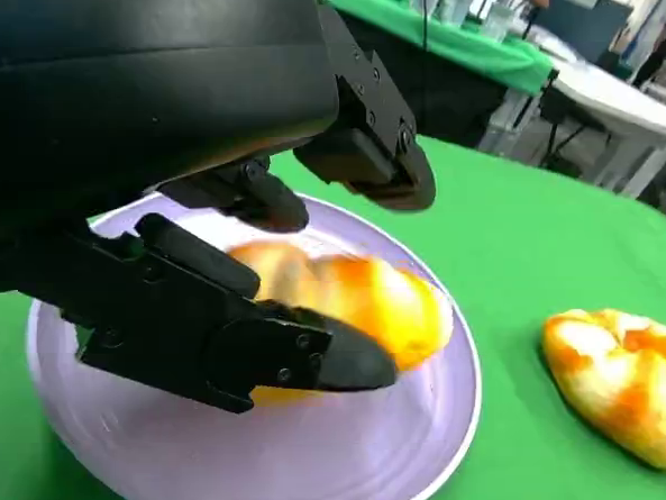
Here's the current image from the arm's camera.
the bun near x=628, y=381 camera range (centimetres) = 22.4
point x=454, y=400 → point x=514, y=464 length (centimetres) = 4.1
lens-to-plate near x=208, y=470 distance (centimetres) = 16.1
